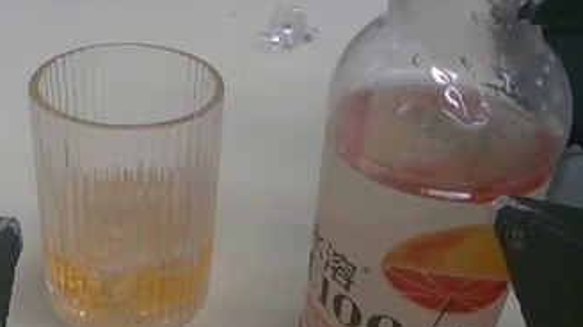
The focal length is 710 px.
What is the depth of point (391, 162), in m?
0.177
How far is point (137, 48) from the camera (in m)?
0.274
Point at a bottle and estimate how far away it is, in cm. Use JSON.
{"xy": [448, 95], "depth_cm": 17.2}
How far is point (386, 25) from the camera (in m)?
0.181
